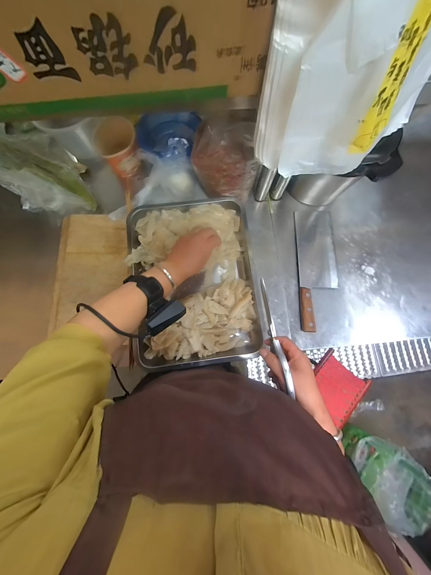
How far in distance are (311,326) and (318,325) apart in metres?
0.032

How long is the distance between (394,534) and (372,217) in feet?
4.470

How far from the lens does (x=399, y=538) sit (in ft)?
2.917

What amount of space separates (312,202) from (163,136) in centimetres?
49.4

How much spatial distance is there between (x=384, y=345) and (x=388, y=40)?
1.618 m

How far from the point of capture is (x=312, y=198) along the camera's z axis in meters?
0.627

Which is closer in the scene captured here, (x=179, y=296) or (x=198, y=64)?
(x=198, y=64)

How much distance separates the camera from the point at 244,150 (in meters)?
0.416

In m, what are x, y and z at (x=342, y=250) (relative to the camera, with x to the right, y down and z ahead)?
(0.372, -0.109, 0.608)

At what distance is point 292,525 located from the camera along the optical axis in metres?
0.160

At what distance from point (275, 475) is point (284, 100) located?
426 mm

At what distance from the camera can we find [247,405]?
9.70 inches

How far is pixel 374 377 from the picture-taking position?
1.328 m

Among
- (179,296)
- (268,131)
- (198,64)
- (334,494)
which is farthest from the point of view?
(179,296)

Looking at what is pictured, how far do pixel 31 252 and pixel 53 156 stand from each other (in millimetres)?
357

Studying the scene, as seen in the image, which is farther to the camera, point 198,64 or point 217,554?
point 198,64

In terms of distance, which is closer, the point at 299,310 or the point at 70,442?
the point at 70,442

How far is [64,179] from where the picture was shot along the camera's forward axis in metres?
0.559

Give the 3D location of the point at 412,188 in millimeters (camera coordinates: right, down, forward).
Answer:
(602, -304, 635)

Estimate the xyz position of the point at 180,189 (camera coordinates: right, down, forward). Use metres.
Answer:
(-0.091, -0.257, 0.543)

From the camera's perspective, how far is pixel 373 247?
60.6 cm

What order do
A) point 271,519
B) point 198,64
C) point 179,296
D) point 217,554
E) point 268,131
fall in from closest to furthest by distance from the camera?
point 217,554
point 271,519
point 198,64
point 268,131
point 179,296

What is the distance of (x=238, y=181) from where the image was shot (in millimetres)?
476
